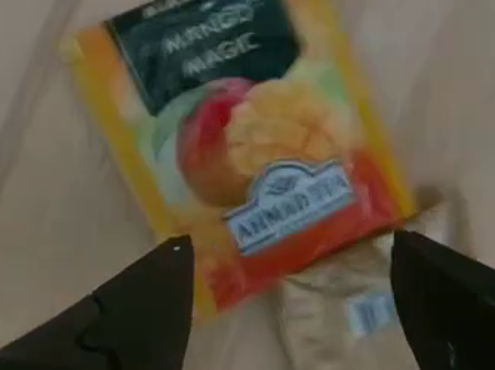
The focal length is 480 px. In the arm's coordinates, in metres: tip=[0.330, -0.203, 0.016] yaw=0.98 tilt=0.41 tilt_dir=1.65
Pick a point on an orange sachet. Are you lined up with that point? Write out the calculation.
Orange sachet: pixel (240, 172)
Spot straight below the gripper: (267, 232)
Offset right in the image ≈ -0.006 m
Offset up in the image ≈ 0.015 m
Image right, in the arm's axes = (cos(yaw), sin(yaw)) = (cos(0.98), sin(0.98)) = (0.557, 0.830)
Image up, in the arm's axes = (-sin(yaw), cos(yaw)) = (-0.830, 0.557)
Move = offset right * image right + offset up * image up = -0.006 * (0.557, 0.830) + 0.015 * (-0.830, 0.557) = (-0.016, 0.003) m
Goal = tip + move = (0.330, -0.203) + (-0.016, 0.003) = (0.314, -0.200) m
Distance to move = sqrt((-0.016)^2 + 0.003^2) = 0.016 m
Lined up (within 0.02 m)? 0.016 < 0.02, so yes
